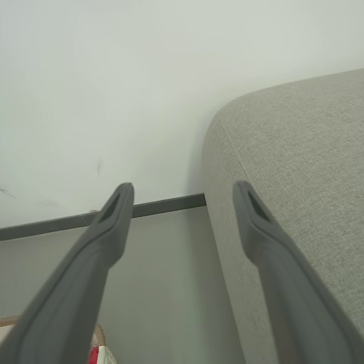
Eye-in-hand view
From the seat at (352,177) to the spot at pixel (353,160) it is 2.2 cm.
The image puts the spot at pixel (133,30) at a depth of 40.8 cm.
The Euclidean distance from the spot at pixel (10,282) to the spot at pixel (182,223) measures 46.0 cm.
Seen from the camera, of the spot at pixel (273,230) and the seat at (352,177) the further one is the seat at (352,177).
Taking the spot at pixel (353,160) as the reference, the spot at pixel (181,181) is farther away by 40.9 cm.
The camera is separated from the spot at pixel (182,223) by 66.6 cm.
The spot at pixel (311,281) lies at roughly 6.5 cm from the camera.
